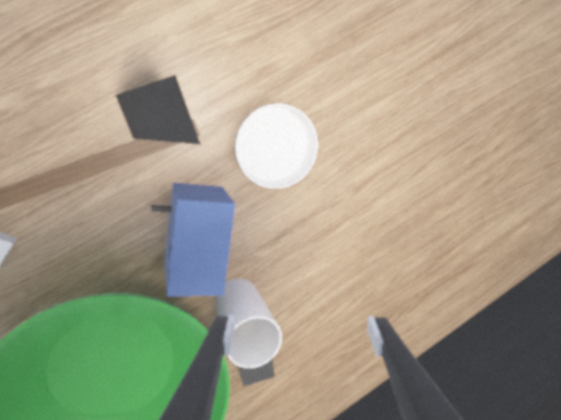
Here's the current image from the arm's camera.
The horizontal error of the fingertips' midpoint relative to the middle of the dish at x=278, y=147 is 8 cm.
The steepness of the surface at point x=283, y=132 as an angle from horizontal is 0°.
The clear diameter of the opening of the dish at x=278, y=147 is 8 cm.
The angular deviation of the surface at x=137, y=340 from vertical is 90°.
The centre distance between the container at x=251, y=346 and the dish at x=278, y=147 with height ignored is 18 cm.
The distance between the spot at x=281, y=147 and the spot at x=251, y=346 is 21 cm.
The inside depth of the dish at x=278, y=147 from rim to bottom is 2 cm.
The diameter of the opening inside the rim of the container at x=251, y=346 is 5 cm.
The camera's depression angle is 67°.
